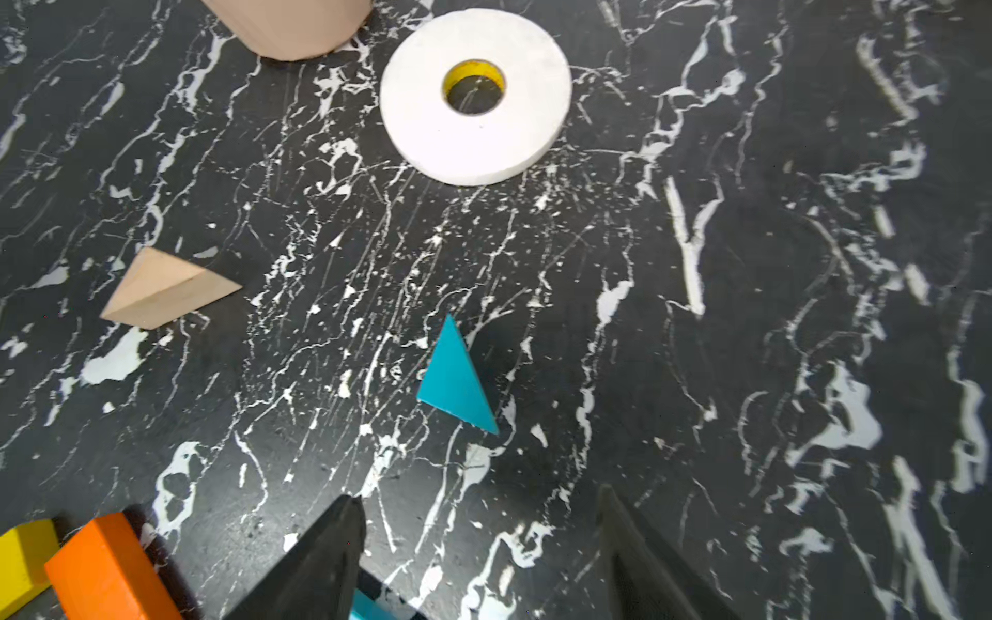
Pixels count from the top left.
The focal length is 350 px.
* **axial distance tip to the wooden block located at (x=167, y=287) (m):** 0.105
* **the blue triangle located at (x=449, y=390) lateral side:** left
* **the wooden block located at (x=167, y=287) up/down from approach axis (gripper frame) (m; count up as positive):** 0.018
